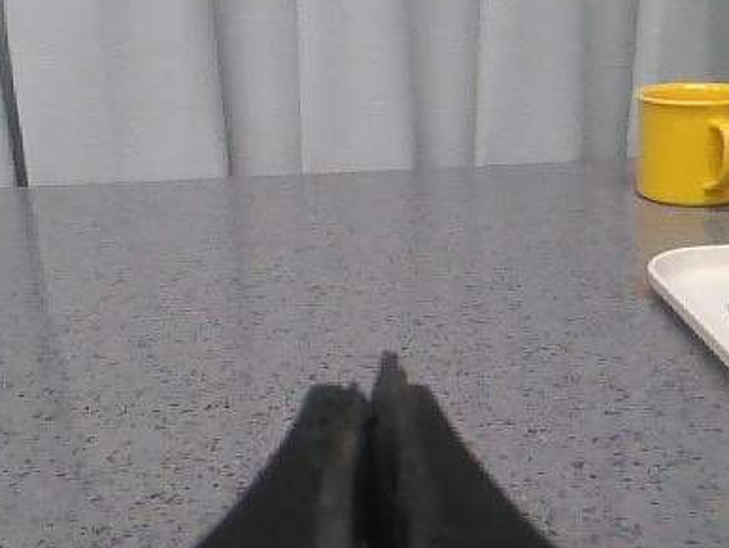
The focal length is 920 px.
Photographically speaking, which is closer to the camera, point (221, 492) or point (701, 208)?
point (221, 492)

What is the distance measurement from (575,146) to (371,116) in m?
0.166

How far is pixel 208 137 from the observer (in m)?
0.703

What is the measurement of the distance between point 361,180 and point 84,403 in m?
0.362

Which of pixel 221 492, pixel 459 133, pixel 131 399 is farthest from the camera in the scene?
pixel 459 133

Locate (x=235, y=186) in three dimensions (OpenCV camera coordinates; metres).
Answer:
(-0.097, -0.066, 0.690)

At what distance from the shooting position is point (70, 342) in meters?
0.425

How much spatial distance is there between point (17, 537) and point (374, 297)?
8.48 inches

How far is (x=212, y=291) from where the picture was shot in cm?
47.9

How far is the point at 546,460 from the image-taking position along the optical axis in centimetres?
31.3

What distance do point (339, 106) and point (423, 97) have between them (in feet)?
0.225

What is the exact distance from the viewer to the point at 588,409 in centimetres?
34.5

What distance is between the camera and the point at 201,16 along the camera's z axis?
26.50 inches

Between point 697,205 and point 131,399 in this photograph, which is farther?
point 697,205

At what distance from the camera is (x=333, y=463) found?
0.095 meters

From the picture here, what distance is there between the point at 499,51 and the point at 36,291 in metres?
0.390

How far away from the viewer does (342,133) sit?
0.707 meters

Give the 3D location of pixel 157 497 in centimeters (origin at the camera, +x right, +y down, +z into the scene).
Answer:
(-6.6, 7.2, 30.3)

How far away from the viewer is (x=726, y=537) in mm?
271

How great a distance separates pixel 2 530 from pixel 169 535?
2.08 inches

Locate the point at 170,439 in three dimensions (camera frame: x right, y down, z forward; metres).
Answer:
(-0.070, 0.060, 0.339)

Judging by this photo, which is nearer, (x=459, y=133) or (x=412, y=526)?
(x=412, y=526)

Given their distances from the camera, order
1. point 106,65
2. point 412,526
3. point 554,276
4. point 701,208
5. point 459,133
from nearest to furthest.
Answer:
1. point 412,526
2. point 554,276
3. point 701,208
4. point 106,65
5. point 459,133
